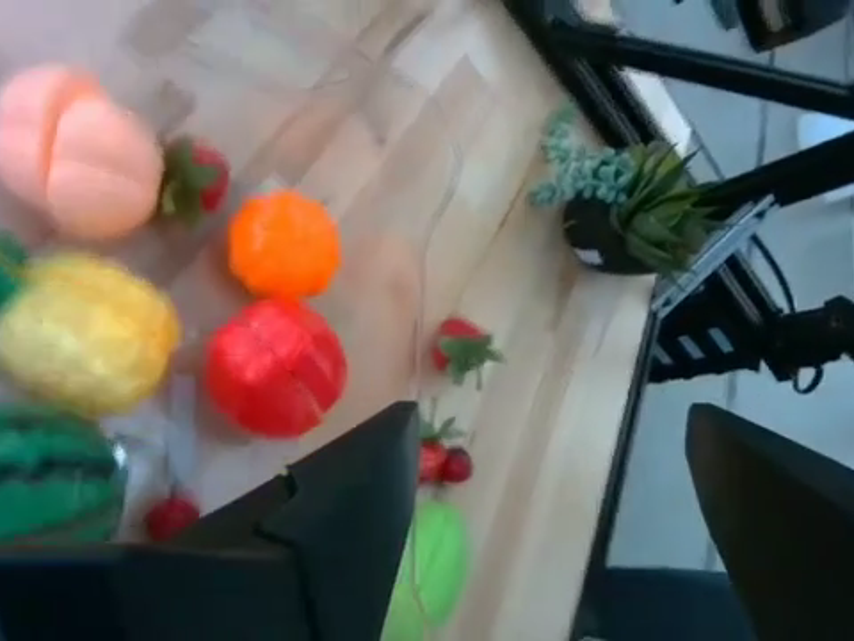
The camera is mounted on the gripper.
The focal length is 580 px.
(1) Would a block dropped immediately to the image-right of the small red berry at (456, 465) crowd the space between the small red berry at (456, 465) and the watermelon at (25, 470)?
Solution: no
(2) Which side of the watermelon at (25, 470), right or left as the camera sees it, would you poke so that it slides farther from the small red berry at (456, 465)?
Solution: right
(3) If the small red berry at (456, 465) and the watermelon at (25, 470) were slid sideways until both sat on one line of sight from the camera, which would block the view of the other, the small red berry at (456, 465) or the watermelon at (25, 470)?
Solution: the watermelon
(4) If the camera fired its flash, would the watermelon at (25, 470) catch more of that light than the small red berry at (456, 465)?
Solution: yes
